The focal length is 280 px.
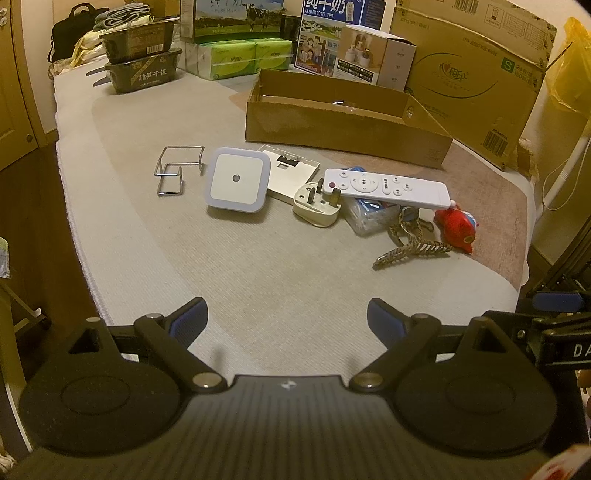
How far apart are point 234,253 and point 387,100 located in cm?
49.8

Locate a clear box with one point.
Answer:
[369,216]

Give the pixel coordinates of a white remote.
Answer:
(384, 186)

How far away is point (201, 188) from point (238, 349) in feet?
0.638

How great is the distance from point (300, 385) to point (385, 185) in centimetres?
26.3

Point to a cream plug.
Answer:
[317, 203]

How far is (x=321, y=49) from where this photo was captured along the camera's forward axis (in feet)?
2.136

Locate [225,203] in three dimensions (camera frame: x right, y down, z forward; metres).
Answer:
(-0.062, -0.030, 0.271)

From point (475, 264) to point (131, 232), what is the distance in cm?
39.6

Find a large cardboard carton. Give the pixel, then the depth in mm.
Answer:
[472, 77], 437 mm

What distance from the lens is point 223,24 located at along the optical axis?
0.546m

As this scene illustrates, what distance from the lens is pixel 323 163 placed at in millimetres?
379

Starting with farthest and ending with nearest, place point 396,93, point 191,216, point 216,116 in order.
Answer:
point 396,93
point 216,116
point 191,216

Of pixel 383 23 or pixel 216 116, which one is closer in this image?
pixel 216 116

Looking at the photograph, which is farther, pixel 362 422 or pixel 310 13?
pixel 310 13

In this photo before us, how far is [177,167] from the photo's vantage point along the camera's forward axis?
33.7 centimetres

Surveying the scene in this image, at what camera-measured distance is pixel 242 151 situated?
0.274 metres

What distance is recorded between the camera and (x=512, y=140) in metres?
0.436

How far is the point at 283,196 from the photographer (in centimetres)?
30.9

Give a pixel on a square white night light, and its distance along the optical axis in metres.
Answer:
[236, 180], 0.272 metres

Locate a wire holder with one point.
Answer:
(177, 170)

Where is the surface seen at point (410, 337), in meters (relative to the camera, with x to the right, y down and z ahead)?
(0.040, 0.034, 0.079)

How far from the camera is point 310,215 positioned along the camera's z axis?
0.286 meters
